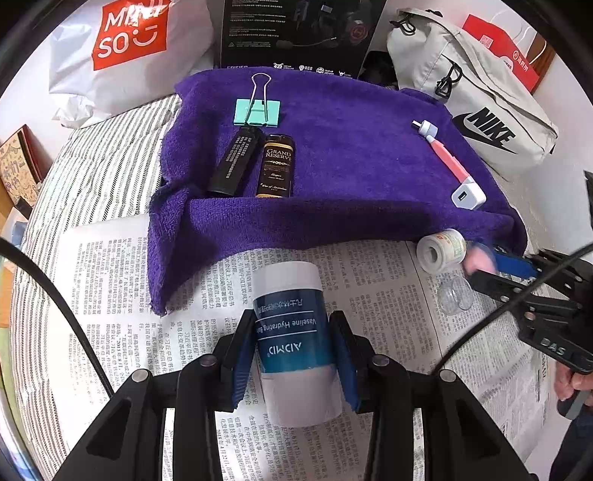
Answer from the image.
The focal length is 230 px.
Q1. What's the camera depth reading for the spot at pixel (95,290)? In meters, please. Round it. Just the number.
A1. 0.11

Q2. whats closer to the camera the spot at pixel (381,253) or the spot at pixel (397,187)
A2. spot at pixel (381,253)

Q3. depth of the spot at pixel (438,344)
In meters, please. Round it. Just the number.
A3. 0.13

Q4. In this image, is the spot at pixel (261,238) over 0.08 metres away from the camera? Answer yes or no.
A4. yes

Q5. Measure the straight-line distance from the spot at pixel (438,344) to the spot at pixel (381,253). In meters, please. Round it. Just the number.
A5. 0.08

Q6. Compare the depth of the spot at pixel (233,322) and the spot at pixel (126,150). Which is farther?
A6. spot at pixel (126,150)

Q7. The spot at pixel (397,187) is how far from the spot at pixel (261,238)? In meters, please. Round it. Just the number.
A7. 0.13

